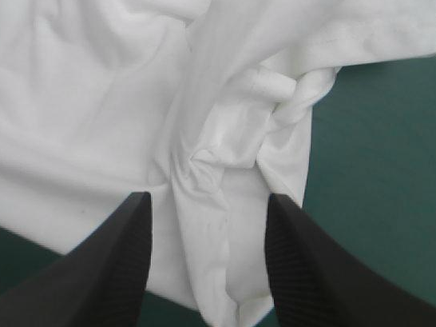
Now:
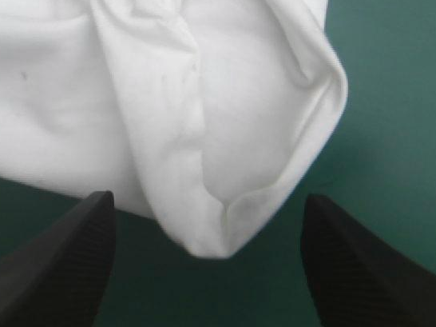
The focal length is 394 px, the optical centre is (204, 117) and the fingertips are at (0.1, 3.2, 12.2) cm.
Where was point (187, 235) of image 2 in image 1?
[215, 321]
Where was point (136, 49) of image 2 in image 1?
[194, 208]
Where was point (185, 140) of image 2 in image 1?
[218, 262]
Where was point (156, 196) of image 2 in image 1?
[200, 296]
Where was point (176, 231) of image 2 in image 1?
[210, 318]
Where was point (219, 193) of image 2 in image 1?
[235, 296]
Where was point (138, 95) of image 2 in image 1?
[194, 235]
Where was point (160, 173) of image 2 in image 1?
[203, 282]
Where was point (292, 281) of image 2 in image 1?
out of view
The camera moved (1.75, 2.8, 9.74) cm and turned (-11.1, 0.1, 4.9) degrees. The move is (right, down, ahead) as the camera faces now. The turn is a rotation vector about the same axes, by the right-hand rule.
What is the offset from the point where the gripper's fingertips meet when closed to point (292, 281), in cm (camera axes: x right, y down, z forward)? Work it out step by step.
In image 1: out of view, so can't triangulate
Depth by eye ~ 15.1 cm
Right of the camera = (x - centre x) * depth / focal length = (292 - 204) * 15.1 / 394 = 3.4 cm
Down from the camera = (y - centre y) * depth / focal length = (281 - 117) * 15.1 / 394 = 6.3 cm
Offset = (right, down, depth) - fingertips = (3.4, 6.3, 15.1) - (0.1, 3.2, 12.2) = (3.3, 3.1, 2.9) cm
Between the fingers? no
